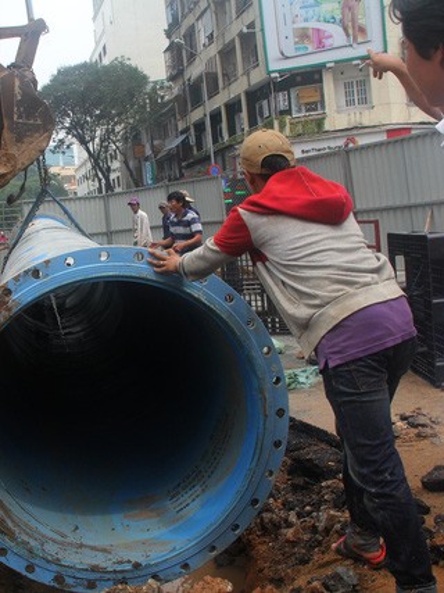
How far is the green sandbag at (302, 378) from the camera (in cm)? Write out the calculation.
Edges: (285, 380), (319, 375)
Physical size ≈ 28.4 cm
Size in the image = √((319 - 285)² + (380 - 375)²) = 34 px
Focal length ≈ 790 px
Depth = focal length · physical size / size in the image = 790 · 28.4 / 34 = 659.9 cm
